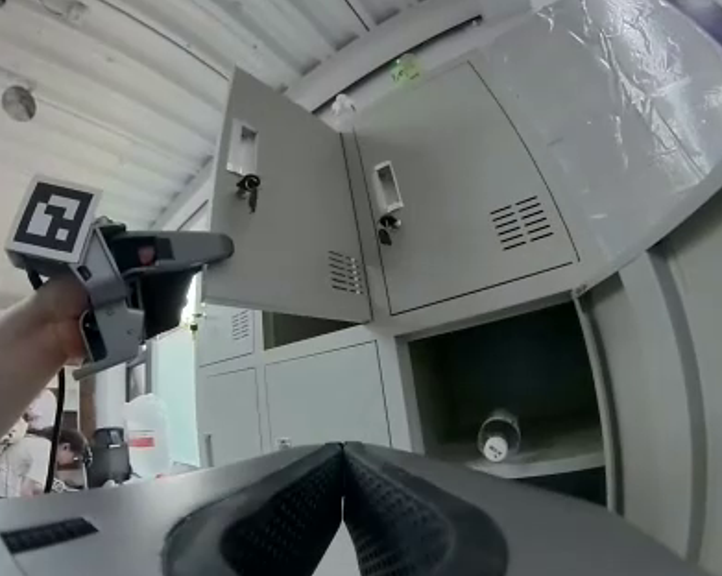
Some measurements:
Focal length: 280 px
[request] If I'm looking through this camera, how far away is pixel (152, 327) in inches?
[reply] 9.2
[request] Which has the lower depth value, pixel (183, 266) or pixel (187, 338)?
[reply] pixel (183, 266)
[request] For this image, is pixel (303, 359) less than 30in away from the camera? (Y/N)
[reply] Y
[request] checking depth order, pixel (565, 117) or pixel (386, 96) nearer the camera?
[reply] pixel (565, 117)
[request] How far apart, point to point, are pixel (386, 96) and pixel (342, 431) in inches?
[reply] 25.1
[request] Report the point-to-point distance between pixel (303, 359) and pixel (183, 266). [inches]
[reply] 12.0
